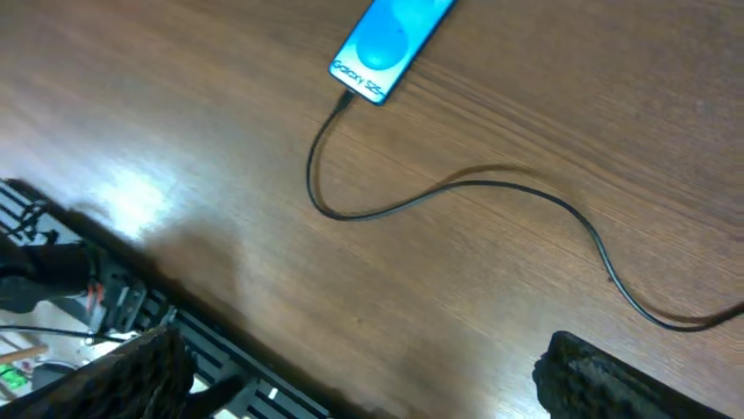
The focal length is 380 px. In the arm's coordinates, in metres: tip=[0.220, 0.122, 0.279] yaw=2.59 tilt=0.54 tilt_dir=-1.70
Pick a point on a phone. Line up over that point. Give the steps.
Phone: at (399, 22)
Where the gripper would land: (438, 259)
Error right in the image ≈ -0.039 m
Error up in the image ≈ 0.246 m
Image right, in the arm's axes = (cos(yaw), sin(yaw)) = (cos(2.59), sin(2.59)) = (-0.852, 0.524)
Image up, in the arm's axes = (-sin(yaw), cos(yaw)) = (-0.524, -0.852)
Move = error right × image right + error up × image up = -0.039 × (-0.852, 0.524) + 0.246 × (-0.524, -0.852) = (-0.096, -0.230) m
Goal = tip + move = (0.220, 0.122) + (-0.096, -0.230) = (0.124, -0.108) m
Distance to move = √((-0.096)² + (-0.230)²) = 0.249 m
Lined up to begin with (within 0.02 m)? 0.249 ≥ 0.02, so no
